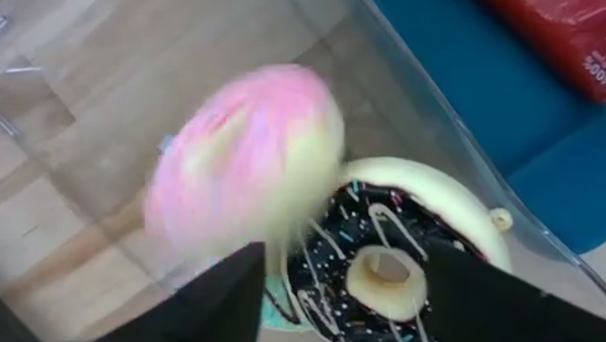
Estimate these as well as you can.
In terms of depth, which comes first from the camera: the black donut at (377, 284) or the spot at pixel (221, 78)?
The black donut at (377, 284), I think.

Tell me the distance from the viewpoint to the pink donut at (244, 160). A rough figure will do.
I'd say 12 centimetres.

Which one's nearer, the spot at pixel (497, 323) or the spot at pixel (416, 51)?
The nearer one is the spot at pixel (497, 323).

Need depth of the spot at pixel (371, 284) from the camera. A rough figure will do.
It's about 15 centimetres away.

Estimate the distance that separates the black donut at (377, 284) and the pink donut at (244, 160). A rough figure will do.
Somewhere around 7 centimetres.

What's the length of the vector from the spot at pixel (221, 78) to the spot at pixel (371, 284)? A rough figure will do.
The distance is about 12 centimetres.

